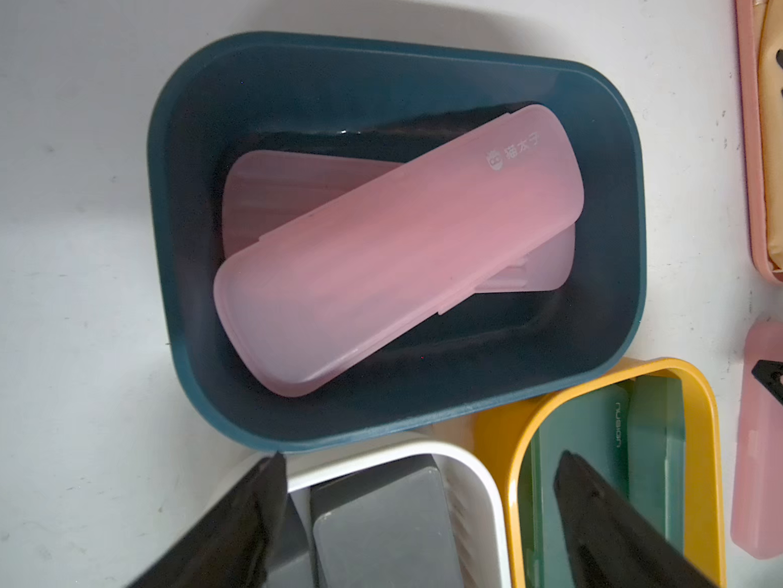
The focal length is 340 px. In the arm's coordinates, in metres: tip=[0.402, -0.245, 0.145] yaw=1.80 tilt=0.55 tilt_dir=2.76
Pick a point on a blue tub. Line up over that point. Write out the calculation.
Blue tub: at (163, 191)
Where the gripper would land: (353, 356)
Error right in the picture ~ -0.080 m
Error up in the picture ~ 0.080 m
Picture right, in the arm's axes = (cos(yaw), sin(yaw)) = (cos(1.80), sin(1.80)) = (-0.227, 0.974)
Picture up, in the arm's axes = (-sin(yaw), cos(yaw)) = (-0.974, -0.227)
Move = error right * picture right + error up * picture up = -0.080 * (-0.227, 0.974) + 0.080 * (-0.974, -0.227) = (-0.060, -0.096) m
Target = tip + move = (0.402, -0.245) + (-0.060, -0.096) = (0.342, -0.341) m
Length of the move = sqrt((-0.060)**2 + (-0.096)**2) = 0.113 m
Lined up before the move (within 0.02 m)? 0.113 >= 0.02, so no
